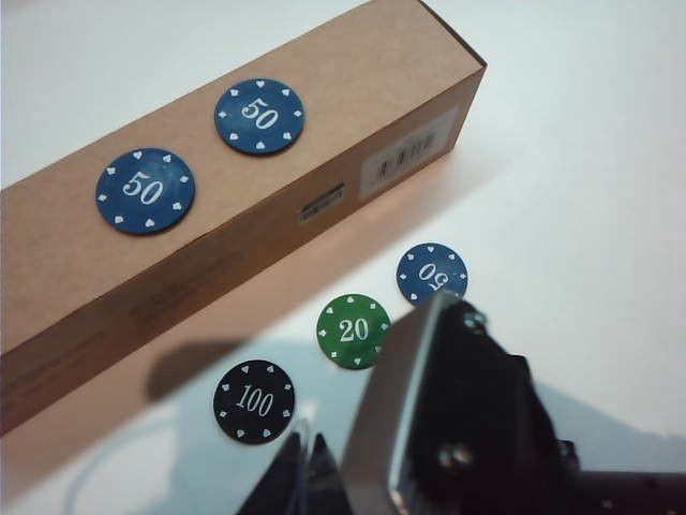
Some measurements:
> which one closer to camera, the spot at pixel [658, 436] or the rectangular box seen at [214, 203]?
The rectangular box seen at [214, 203]
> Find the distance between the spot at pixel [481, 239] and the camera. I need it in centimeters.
27.5 cm
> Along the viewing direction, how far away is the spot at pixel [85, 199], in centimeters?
19.9 cm
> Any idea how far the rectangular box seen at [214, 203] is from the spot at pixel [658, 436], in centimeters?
24.1 cm
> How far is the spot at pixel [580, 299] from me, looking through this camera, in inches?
10.5 in
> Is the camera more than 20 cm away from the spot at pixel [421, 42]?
Yes
